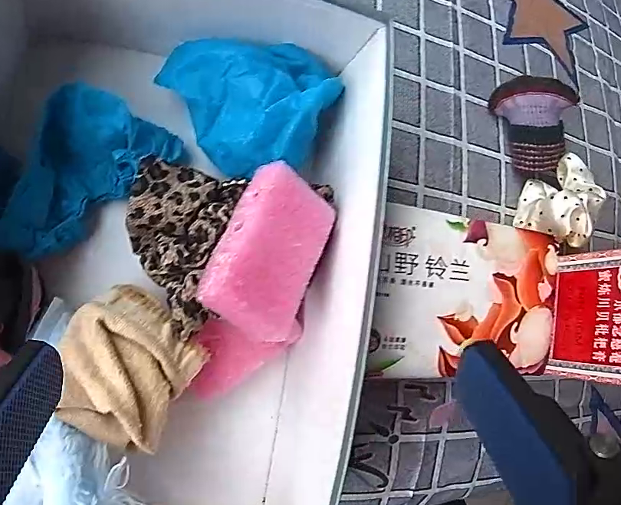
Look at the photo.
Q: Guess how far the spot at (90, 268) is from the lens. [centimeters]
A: roughly 24.2 centimeters
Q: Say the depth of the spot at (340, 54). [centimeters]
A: roughly 25.3 centimeters
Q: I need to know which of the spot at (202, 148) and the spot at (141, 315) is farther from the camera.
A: the spot at (202, 148)
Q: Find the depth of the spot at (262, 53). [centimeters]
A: roughly 23.1 centimeters
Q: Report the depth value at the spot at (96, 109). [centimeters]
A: roughly 22.0 centimeters
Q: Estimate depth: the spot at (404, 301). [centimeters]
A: roughly 23.6 centimeters
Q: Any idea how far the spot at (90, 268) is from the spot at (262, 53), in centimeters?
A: roughly 15.1 centimeters
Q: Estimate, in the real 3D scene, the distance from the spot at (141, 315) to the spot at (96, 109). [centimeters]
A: roughly 11.0 centimeters
